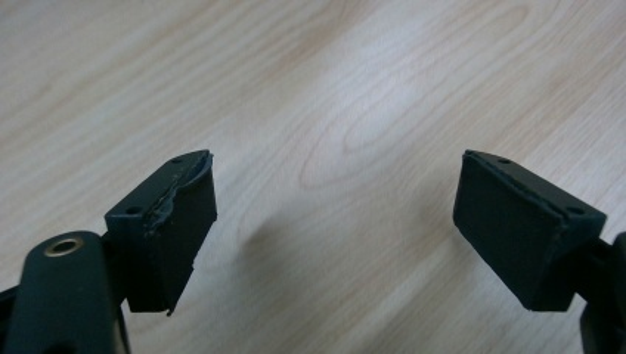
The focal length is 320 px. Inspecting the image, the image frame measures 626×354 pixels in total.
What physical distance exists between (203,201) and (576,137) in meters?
0.13

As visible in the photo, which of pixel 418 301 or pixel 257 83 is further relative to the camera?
pixel 257 83

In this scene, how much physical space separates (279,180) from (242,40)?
0.08 meters

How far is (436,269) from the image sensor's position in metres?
0.10

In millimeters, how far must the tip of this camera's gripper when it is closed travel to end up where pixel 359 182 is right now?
10

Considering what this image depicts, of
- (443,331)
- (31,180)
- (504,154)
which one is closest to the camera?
(443,331)

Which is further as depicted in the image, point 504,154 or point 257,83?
point 257,83

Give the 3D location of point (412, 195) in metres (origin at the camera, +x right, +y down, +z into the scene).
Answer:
(0.035, 0.006, 0.114)

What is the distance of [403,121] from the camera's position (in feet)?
0.41

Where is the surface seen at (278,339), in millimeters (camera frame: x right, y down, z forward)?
(-11, 52, 101)

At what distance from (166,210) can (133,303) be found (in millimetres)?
20

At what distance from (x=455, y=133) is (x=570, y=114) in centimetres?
4.2

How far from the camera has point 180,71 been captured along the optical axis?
151mm

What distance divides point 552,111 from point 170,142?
0.499 feet

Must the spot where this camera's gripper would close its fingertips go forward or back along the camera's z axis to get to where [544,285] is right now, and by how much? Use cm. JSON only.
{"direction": "back", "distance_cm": 5.1}

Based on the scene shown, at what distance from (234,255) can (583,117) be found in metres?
0.14

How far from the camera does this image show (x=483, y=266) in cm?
10.2

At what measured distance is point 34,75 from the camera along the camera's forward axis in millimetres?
163

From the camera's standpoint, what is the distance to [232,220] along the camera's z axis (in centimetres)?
11.8

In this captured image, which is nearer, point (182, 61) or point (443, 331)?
point (443, 331)

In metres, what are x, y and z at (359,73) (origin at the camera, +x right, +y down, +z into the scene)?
(0.020, -0.045, 0.138)

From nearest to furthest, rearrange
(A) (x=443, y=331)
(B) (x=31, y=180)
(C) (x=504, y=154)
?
(A) (x=443, y=331)
(C) (x=504, y=154)
(B) (x=31, y=180)

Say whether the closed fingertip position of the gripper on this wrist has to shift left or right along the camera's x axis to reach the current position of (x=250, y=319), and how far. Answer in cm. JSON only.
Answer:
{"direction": "left", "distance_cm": 3.1}

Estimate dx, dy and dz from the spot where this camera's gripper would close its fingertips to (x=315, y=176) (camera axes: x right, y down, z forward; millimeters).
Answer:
(-9, -2, 10)

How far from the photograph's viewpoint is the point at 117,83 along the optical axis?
0.15 m

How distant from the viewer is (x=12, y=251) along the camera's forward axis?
0.12 metres

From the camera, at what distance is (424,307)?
3.89 inches
